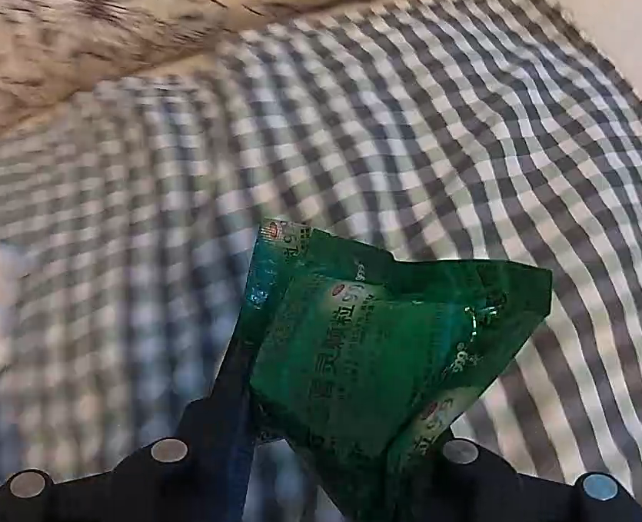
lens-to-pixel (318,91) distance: 0.270 m.
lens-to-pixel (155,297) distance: 0.222 m.
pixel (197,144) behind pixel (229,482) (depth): 0.192 m.
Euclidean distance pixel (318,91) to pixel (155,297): 0.151 m.
